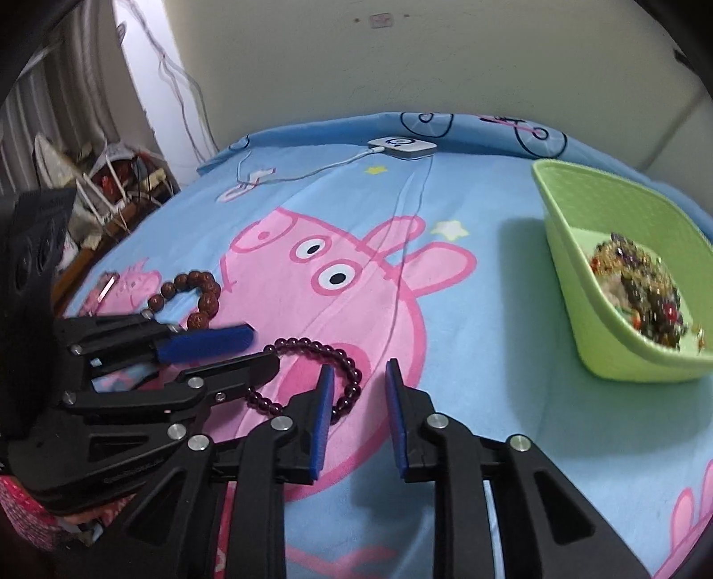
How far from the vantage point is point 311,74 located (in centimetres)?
33.8

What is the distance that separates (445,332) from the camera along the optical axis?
0.14 meters

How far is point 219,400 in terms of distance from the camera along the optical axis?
104 millimetres

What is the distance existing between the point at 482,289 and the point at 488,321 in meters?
0.02

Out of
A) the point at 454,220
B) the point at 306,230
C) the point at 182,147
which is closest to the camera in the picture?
the point at 454,220

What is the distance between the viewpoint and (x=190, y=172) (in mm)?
575

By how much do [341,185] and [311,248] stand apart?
0.11 meters

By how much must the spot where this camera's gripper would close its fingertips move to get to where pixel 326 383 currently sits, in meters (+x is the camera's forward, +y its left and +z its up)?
(-0.025, 0.014, 0.005)

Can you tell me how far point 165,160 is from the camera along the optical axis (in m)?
0.51

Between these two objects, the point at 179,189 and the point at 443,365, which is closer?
the point at 443,365

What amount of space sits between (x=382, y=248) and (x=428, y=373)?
100mm

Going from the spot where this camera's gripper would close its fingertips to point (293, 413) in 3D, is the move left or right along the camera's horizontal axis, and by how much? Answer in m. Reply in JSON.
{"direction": "left", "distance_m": 0.023}

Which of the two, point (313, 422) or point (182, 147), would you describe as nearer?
point (313, 422)

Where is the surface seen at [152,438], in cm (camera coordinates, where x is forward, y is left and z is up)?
(6.2, 6.7, -4.4)

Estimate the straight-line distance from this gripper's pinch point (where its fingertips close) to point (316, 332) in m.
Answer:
0.04

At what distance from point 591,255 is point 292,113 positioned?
52.0 centimetres

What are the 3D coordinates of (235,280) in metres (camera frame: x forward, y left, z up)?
(0.204, 0.099, 0.019)

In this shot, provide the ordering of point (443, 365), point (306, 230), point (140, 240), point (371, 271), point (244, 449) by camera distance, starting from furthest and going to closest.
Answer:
1. point (140, 240)
2. point (306, 230)
3. point (371, 271)
4. point (443, 365)
5. point (244, 449)

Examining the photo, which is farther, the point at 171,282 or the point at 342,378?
the point at 171,282

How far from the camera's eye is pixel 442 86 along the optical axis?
27.0 centimetres

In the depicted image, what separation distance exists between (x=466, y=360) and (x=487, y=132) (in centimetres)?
29.8

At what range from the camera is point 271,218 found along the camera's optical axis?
0.25 m

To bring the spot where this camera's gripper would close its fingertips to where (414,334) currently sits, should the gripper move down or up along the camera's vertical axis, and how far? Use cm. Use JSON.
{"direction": "up", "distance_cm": 2.1}

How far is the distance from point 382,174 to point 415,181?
4.4 cm

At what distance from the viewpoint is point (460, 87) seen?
259 millimetres

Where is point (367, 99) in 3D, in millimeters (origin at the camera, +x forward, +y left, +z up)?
(339, -14, 319)

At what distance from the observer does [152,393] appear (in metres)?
0.08
